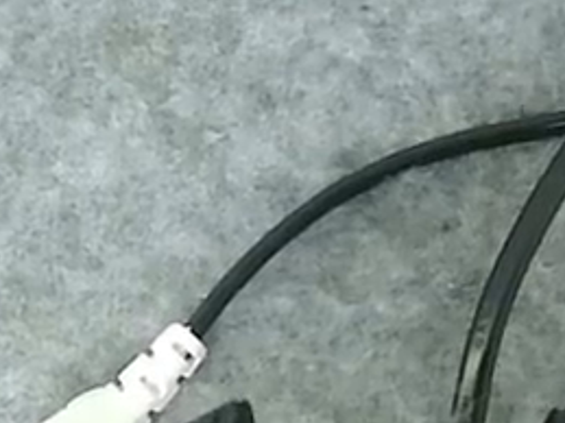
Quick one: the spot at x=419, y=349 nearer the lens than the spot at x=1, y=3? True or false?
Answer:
True
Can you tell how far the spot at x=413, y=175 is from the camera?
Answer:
0.168 meters
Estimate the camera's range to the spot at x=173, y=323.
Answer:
0.171 meters
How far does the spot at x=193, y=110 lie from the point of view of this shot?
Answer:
0.177 meters
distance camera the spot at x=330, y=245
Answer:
0.169 meters
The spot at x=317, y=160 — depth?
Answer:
0.171 meters
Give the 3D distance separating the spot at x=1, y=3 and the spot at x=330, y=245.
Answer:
0.077 meters
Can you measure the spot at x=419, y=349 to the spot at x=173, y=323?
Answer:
0.043 meters
